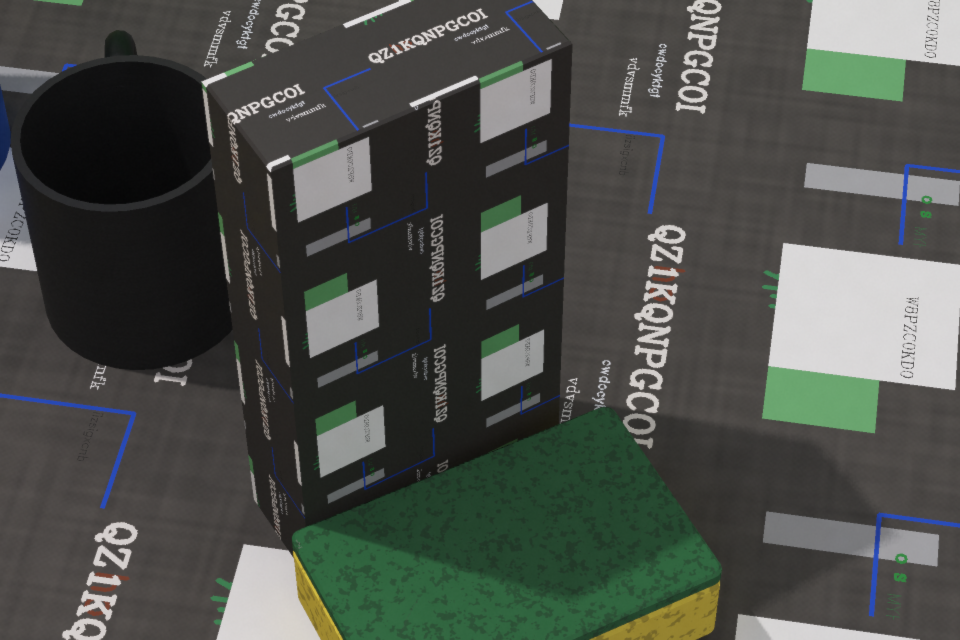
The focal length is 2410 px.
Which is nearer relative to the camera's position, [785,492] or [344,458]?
[344,458]

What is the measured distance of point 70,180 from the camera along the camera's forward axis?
81.1 cm

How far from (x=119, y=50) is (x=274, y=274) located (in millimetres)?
190

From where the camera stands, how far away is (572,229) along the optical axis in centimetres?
84.0

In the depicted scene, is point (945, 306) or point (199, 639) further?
point (945, 306)

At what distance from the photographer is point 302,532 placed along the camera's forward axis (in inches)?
28.22

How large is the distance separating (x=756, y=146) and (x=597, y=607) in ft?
0.758

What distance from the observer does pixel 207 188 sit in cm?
75.5

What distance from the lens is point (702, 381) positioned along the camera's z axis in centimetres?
79.6

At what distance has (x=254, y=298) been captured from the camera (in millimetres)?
666

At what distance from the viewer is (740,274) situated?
2.712ft

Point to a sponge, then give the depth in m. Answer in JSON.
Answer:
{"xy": [517, 550], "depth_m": 0.712}

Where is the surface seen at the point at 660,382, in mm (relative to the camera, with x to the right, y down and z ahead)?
(60, 21, 796)

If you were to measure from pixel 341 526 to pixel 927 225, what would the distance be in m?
0.251

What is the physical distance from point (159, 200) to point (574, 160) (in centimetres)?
17.9

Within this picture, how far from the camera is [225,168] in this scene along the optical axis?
2.095 ft

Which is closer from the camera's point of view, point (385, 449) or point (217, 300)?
point (385, 449)

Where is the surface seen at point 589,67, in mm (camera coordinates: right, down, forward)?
(41, -93, 893)
